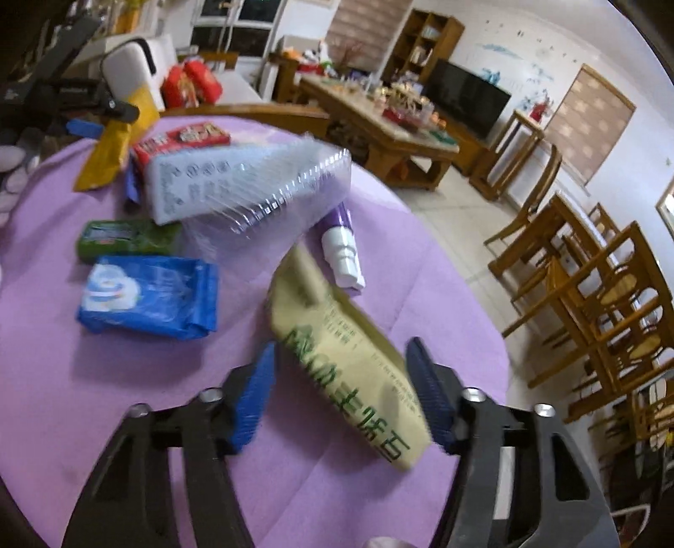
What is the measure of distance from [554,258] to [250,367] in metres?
1.78

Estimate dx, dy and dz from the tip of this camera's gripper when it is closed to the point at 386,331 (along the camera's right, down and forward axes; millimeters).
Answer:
(29, -6, 31)

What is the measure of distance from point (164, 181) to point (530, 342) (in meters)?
1.96

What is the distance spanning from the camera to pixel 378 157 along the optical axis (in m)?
1.50

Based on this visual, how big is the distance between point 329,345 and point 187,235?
0.11 meters

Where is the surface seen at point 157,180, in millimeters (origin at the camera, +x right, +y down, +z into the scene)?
(-98, -56, 110)

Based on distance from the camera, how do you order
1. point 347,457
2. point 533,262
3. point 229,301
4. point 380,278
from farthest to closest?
point 533,262 > point 380,278 > point 229,301 > point 347,457

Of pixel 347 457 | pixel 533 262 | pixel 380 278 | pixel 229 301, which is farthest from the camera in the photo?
pixel 533 262

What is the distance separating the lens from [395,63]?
9.821 feet

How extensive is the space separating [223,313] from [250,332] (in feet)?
0.06

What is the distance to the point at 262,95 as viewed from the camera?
7.542 feet

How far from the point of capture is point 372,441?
102mm

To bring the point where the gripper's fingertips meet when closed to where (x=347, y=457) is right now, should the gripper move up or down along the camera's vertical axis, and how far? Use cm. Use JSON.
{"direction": "down", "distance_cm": 4.9}

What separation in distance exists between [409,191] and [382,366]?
2014mm

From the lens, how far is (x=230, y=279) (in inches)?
5.94

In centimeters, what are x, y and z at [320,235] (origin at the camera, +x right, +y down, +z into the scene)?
(-1.2, -3.4, 18.4)

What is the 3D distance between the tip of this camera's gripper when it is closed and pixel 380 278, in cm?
7.6

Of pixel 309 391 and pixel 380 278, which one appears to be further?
pixel 380 278

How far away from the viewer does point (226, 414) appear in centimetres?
6.9

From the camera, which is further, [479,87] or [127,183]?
[479,87]

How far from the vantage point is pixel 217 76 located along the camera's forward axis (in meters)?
1.56

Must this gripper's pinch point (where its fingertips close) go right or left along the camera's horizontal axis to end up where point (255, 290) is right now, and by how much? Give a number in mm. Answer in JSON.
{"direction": "left", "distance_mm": 51}

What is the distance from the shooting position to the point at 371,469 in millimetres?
106

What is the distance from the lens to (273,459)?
99mm

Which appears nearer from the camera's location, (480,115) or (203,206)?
(203,206)

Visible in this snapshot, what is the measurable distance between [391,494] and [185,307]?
13.8 cm

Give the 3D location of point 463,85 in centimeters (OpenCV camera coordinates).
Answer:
(159.1, -251.1, 232.3)
